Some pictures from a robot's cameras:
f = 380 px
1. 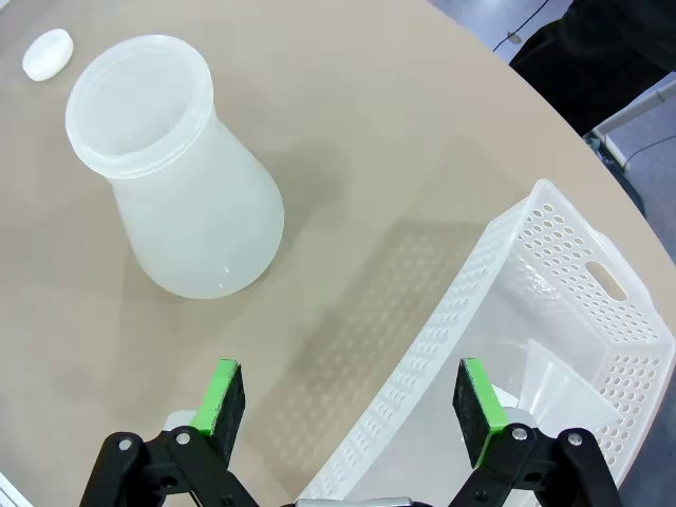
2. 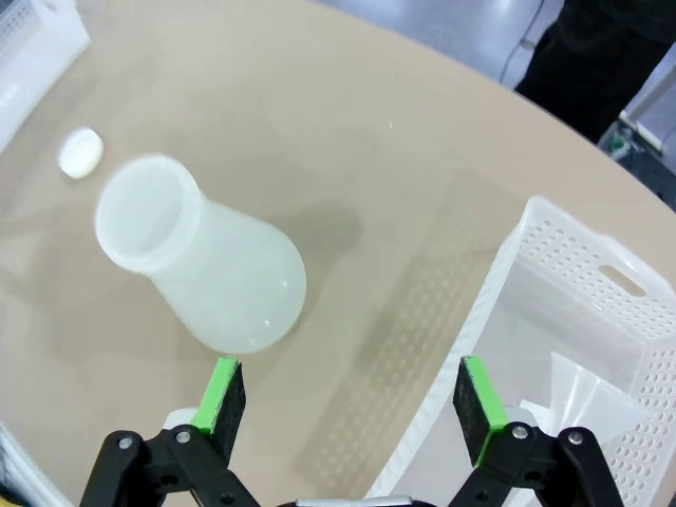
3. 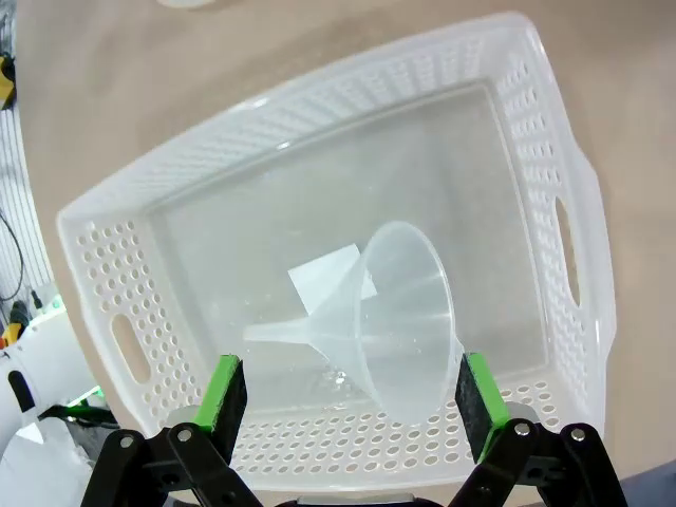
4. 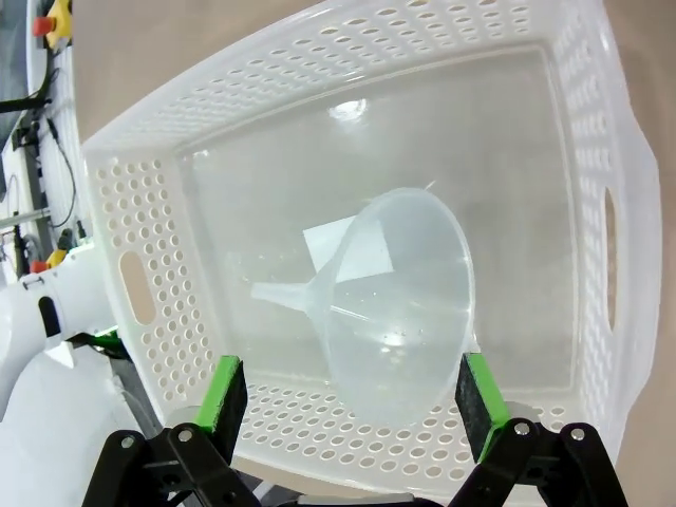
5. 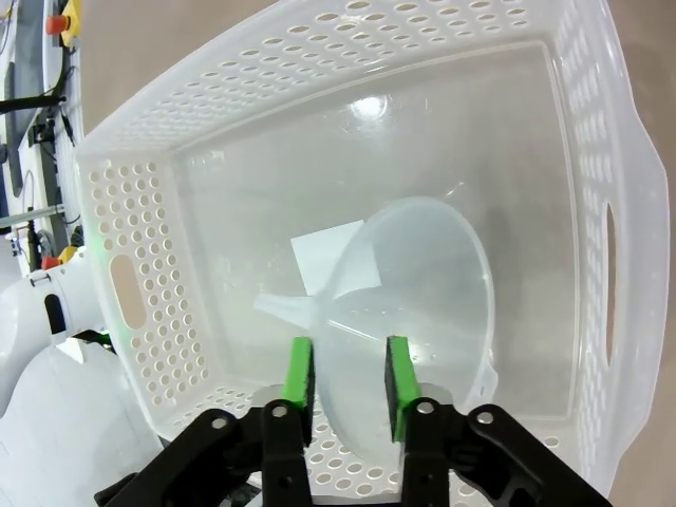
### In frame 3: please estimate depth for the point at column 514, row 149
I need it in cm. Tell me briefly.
About 19.7 cm.

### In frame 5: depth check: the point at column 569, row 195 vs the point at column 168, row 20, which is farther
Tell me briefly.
It's the point at column 168, row 20.

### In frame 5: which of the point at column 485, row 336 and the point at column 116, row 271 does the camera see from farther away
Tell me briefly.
Farther: the point at column 116, row 271

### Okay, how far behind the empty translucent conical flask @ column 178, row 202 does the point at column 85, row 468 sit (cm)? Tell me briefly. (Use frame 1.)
8.5 cm, approximately.

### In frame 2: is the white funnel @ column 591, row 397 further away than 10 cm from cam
yes

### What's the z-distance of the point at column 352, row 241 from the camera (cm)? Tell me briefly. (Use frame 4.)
Around 22.1 cm.

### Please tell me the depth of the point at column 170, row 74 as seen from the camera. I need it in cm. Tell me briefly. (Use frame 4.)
Looks like 25.7 cm.

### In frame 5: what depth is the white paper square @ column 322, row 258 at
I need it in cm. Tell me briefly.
Roughly 22.0 cm from the viewpoint.

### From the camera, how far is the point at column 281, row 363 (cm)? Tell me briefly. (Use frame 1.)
The point at column 281, row 363 sits about 25.6 cm away.

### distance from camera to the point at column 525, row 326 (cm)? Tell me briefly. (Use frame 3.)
It's about 22.5 cm away.

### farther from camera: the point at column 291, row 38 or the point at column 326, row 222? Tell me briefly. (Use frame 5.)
It would be the point at column 326, row 222.

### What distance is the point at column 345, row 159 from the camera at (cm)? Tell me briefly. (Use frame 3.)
Looks like 22.7 cm.

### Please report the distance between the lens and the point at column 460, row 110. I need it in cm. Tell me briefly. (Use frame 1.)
It's about 30.7 cm away.

